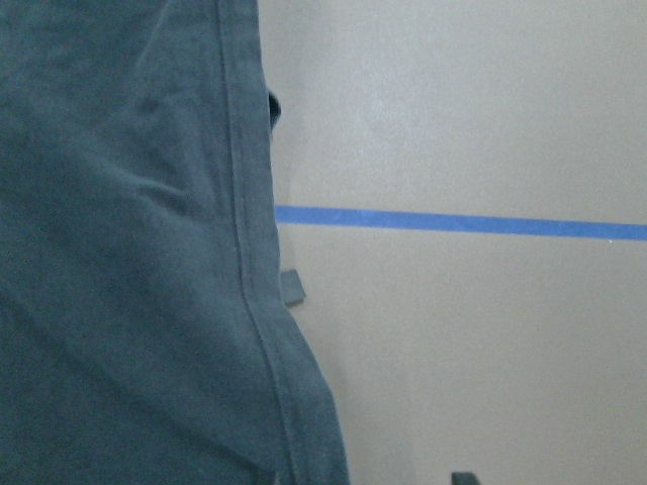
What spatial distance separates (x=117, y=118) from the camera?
241 mm

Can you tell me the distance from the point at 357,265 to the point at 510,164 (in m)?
0.12

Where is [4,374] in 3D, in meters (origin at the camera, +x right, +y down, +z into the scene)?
(-0.135, 0.057, 0.197)

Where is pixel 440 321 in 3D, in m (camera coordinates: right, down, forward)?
(0.060, 0.042, 0.241)

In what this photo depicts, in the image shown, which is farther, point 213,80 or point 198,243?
point 213,80

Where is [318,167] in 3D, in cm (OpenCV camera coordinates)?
(-0.3, -4.1, 26.0)

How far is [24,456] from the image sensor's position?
0.618 feet

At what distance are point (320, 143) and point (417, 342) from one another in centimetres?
12.0

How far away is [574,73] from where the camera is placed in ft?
1.02

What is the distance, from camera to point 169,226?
0.21m

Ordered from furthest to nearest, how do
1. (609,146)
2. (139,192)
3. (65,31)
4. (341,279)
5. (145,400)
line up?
1. (609,146)
2. (65,31)
3. (341,279)
4. (139,192)
5. (145,400)

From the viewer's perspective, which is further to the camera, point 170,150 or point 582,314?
point 582,314

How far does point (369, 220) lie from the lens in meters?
0.25

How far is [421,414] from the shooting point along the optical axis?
0.738ft

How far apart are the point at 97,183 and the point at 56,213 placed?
0.02 meters

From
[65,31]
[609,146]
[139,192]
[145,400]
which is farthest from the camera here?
[609,146]

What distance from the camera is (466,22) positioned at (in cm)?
31.1

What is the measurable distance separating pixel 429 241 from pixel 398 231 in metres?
0.02

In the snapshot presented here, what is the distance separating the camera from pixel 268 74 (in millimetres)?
275

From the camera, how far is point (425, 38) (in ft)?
0.99

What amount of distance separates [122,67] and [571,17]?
0.981 feet

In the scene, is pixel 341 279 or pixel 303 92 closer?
pixel 341 279

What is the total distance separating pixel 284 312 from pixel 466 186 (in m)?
0.13
